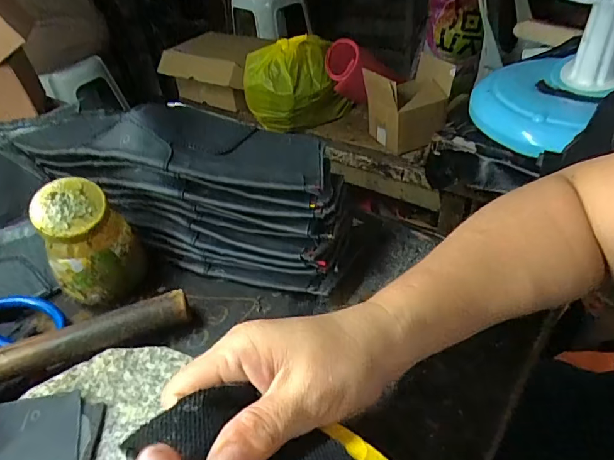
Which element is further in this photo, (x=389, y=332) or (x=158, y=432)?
(x=389, y=332)

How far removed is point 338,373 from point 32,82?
0.79 metres

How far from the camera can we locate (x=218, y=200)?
34.9 centimetres

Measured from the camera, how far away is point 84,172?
0.42m

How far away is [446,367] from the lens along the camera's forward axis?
0.969ft

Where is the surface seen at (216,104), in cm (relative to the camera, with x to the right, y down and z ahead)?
(-27.1, -37.9, 131.1)

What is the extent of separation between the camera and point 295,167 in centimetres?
34.4

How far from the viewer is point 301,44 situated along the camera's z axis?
1026 millimetres

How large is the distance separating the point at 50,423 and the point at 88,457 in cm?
4.1

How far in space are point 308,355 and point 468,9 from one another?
1.86 metres

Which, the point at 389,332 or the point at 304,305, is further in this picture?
the point at 304,305

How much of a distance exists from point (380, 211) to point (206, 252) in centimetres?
93.8

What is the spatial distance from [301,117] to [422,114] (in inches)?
11.91

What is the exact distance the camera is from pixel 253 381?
0.20 metres

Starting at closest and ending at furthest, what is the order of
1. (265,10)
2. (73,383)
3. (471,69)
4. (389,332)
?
1. (389,332)
2. (73,383)
3. (471,69)
4. (265,10)

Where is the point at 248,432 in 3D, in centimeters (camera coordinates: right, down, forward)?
(-2.4, 8.3, 17.8)

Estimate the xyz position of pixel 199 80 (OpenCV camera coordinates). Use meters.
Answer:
(-0.300, -0.420, 1.221)

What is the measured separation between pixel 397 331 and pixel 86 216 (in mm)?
253

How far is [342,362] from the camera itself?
0.20 meters

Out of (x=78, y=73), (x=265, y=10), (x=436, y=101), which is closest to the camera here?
(x=436, y=101)

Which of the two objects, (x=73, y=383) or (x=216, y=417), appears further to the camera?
(x=73, y=383)

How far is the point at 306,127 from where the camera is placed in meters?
1.13

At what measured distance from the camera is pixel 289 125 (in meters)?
1.10
